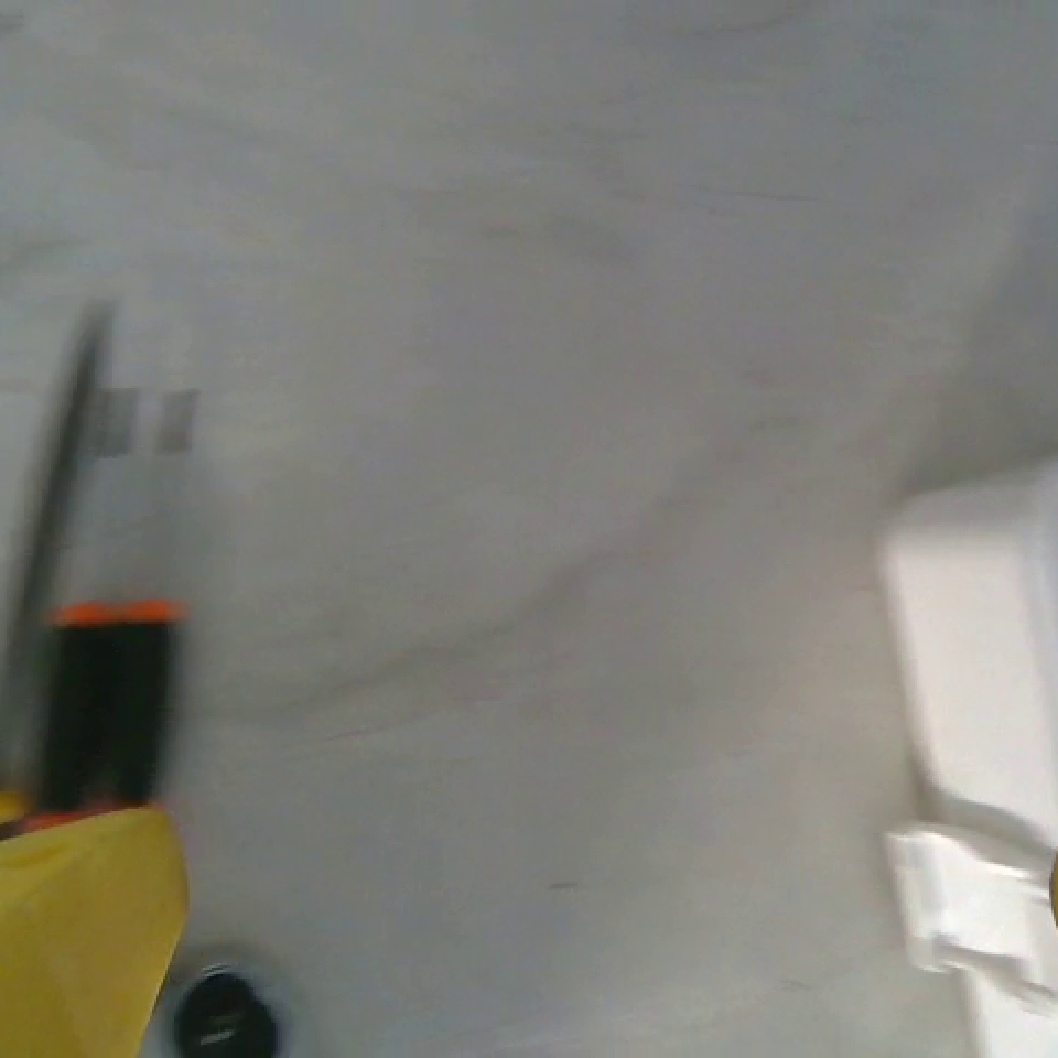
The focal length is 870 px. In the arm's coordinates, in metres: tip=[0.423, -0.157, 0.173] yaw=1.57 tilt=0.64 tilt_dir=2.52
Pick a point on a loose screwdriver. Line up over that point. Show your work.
Loose screwdriver: pixel (36, 585)
Going straight down, the gripper lands at: (391, 695)
Offset right in the image ~ -0.081 m
Offset up in the image ~ 0.029 m
Image right, in the arm's axes = (cos(yaw), sin(yaw)) = (cos(1.57), sin(1.57)) = (0.001, 1.000)
Image up, in the arm's axes = (-sin(yaw), cos(yaw)) = (-1.000, 0.001)
Move = offset right * image right + offset up * image up = -0.081 * (0.001, 1.000) + 0.029 * (-1.000, 0.001) = (-0.029, -0.081) m
New position = tip + move = (0.423, -0.157) + (-0.029, -0.081) = (0.394, -0.238) m
Length of the move = sqrt((-0.029)**2 + (-0.081)**2) = 0.086 m
Lined up before the move (within 0.02 m)? 0.086 >= 0.02, so no
